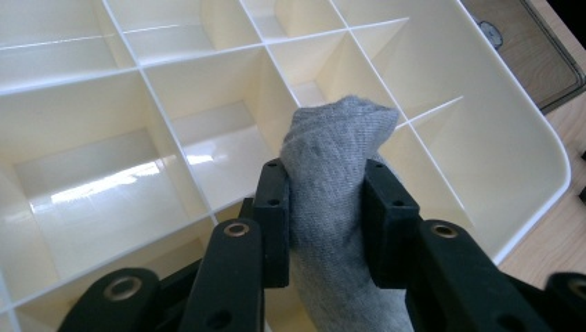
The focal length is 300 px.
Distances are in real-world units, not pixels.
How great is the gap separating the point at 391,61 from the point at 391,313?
183 mm

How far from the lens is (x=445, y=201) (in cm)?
16.4

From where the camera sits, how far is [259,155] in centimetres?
17.3

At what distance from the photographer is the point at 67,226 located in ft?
0.422

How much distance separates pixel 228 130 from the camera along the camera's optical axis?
0.172 meters

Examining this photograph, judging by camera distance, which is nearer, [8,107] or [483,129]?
[8,107]

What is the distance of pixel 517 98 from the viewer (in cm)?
16.5

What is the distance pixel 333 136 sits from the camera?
8.8 cm

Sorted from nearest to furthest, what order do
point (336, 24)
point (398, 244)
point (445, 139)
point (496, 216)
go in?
point (398, 244), point (496, 216), point (336, 24), point (445, 139)

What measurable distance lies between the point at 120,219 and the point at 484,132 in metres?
0.208

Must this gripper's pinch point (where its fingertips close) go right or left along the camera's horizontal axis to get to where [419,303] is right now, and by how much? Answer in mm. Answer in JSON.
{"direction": "right", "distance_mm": 19}

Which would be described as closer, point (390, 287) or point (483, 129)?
point (390, 287)

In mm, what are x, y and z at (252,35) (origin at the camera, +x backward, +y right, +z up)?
(-148, -21, 66)

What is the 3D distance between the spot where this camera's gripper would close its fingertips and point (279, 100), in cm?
5.6

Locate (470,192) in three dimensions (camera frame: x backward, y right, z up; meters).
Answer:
(-0.193, 0.115, -0.016)

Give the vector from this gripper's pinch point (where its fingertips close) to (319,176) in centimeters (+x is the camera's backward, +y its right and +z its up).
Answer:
(2.6, -0.2, 0.3)

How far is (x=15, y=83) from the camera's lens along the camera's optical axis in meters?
0.141

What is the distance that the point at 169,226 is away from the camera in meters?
0.143

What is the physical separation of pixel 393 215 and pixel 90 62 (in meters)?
0.171

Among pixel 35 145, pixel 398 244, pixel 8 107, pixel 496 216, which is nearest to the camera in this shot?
pixel 398 244

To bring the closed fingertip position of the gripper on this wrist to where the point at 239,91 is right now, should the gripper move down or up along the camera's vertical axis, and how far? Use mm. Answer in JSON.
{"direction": "up", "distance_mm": 49}

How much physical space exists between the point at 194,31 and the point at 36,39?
0.080 metres

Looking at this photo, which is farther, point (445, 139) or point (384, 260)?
point (445, 139)

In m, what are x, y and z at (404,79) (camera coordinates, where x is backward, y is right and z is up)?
(-0.214, 0.079, 0.063)

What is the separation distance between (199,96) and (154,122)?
3.0 cm

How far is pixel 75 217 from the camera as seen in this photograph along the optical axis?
0.429ft

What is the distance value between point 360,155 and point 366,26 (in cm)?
12.0
